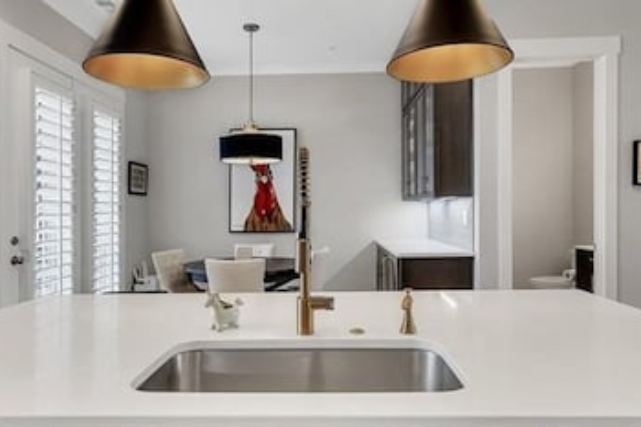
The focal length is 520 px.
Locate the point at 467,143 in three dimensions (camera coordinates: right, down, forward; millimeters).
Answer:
(1076, -518, 3871)

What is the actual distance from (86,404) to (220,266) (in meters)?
2.34

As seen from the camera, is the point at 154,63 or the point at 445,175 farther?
the point at 445,175

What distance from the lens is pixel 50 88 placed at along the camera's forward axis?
3590mm

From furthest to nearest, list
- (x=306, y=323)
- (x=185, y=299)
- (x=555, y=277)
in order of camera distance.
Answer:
(x=555, y=277)
(x=185, y=299)
(x=306, y=323)

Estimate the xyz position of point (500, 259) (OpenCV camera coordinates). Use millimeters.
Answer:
(1212, 305, 3594)

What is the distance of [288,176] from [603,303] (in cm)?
406

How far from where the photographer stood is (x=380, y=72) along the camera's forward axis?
568 centimetres

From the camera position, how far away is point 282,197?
18.6 ft

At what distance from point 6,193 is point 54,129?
0.76 metres

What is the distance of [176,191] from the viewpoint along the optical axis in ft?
18.7

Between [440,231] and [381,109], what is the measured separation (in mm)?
1512

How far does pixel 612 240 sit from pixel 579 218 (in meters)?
2.20

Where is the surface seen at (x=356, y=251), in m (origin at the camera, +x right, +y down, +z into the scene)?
(0.37, 0.41, 5.65)

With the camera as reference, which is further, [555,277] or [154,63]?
[555,277]

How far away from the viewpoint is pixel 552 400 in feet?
3.18

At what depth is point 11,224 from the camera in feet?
10.2

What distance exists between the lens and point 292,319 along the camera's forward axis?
1.67 m

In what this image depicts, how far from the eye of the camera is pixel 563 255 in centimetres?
566

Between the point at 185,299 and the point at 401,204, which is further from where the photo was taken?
the point at 401,204

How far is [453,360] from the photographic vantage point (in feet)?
4.06

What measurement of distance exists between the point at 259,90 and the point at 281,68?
34 cm

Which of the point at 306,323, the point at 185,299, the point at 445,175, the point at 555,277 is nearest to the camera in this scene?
the point at 306,323
